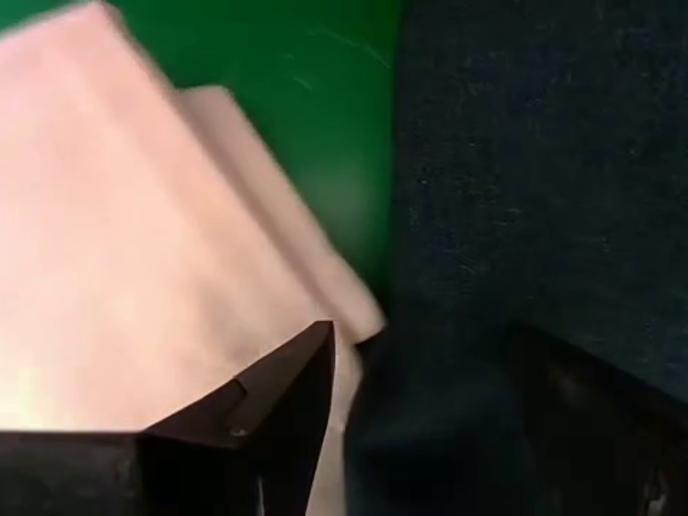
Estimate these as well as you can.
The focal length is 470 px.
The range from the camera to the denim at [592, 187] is 12 centimeters.
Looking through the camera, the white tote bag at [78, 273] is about 12 centimeters away.
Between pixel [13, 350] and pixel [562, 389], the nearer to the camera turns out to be pixel [562, 389].
